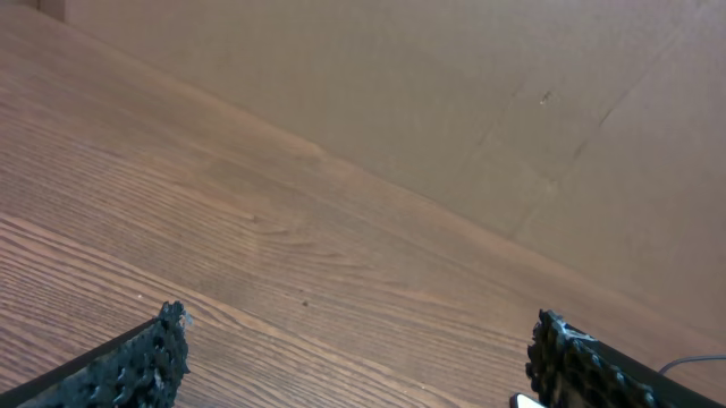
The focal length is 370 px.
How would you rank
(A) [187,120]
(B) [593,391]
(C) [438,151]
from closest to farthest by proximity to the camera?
(B) [593,391] → (A) [187,120] → (C) [438,151]

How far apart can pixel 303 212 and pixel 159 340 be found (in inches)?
14.07

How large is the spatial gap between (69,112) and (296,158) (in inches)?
10.57

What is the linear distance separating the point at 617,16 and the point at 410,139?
0.33 metres

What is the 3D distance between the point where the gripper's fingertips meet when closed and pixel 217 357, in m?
0.20

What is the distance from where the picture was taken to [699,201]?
60.6cm

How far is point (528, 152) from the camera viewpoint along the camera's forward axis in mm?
596

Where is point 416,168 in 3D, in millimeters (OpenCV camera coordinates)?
(89, -61, 623)

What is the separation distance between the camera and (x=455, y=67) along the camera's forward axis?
0.55 meters

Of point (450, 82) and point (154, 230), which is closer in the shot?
point (154, 230)

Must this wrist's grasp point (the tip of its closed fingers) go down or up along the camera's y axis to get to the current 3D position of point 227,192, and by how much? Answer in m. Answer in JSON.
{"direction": "up", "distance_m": 0.047}

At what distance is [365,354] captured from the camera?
1.017 ft

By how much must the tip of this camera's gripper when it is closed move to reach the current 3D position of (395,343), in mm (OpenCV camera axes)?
(29, 93, 239)

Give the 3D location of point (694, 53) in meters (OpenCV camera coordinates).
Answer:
(0.465, -0.212, 0.514)

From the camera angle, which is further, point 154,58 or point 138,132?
point 154,58

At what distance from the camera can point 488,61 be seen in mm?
541

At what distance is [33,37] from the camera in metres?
0.49

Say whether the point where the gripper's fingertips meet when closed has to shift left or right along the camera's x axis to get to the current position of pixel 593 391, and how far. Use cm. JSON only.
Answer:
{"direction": "right", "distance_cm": 4.8}

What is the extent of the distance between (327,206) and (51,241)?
0.28 meters

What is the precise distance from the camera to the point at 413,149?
0.61 meters

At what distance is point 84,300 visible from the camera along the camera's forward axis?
0.795ft

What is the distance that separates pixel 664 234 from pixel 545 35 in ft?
1.35

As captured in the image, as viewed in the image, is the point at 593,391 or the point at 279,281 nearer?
the point at 593,391

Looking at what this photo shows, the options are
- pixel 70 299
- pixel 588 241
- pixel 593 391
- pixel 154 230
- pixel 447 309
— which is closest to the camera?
pixel 593 391

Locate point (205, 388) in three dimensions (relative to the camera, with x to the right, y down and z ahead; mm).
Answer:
(-101, 117, 232)

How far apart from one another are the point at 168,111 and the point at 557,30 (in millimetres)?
550

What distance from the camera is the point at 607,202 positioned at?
0.62 meters
